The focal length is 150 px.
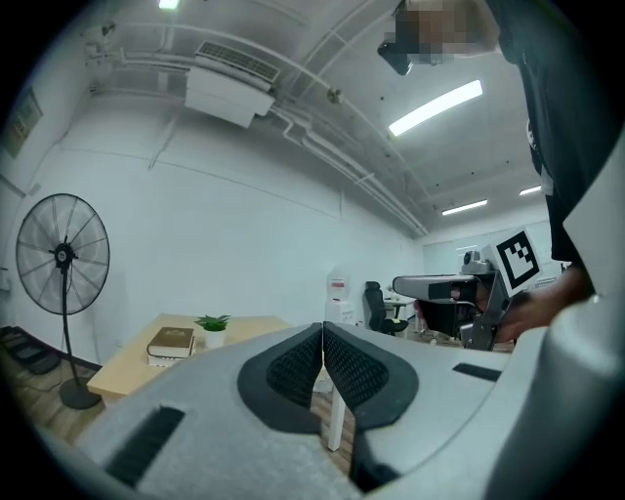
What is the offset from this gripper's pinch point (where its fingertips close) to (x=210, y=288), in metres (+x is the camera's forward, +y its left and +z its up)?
(1.027, 0.960, -0.297)

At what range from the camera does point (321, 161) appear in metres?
2.38

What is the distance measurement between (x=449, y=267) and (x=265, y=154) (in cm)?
542.5

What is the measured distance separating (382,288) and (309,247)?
1.90m

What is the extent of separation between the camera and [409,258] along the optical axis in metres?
4.10

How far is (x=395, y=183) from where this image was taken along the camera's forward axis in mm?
3020

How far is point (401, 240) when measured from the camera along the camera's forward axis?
3.90 meters

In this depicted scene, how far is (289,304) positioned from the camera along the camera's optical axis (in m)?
1.59

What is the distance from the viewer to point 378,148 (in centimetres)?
259.0

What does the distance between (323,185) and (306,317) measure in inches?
78.20

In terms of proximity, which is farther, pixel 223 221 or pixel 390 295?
pixel 390 295

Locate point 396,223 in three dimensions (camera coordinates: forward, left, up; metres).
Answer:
(3.911, -2.309, 0.762)

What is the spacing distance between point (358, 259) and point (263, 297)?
1.70m

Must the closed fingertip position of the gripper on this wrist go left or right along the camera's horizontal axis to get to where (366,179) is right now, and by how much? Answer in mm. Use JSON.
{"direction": "right", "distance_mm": 830}

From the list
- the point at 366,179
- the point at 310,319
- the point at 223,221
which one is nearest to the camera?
the point at 223,221

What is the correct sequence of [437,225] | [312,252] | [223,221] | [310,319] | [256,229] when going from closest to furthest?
[223,221] → [256,229] → [310,319] → [312,252] → [437,225]

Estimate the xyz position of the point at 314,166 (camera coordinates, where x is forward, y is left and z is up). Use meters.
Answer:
(2.250, 0.028, 1.376)

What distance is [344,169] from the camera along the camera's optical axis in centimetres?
200.5

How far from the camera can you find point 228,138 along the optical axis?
1416 mm

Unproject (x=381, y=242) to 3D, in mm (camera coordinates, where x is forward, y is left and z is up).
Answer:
(3104, -1428, 153)

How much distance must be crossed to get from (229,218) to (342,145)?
2.17 metres

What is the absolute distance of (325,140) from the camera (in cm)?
156.7

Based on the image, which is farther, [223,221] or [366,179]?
[366,179]

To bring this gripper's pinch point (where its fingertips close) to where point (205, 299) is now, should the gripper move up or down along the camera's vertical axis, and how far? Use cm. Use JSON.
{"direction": "down", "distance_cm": 38.8}

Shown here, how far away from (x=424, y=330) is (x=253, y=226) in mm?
3583

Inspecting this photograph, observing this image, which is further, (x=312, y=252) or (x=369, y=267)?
(x=369, y=267)

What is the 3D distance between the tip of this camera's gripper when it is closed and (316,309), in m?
1.83
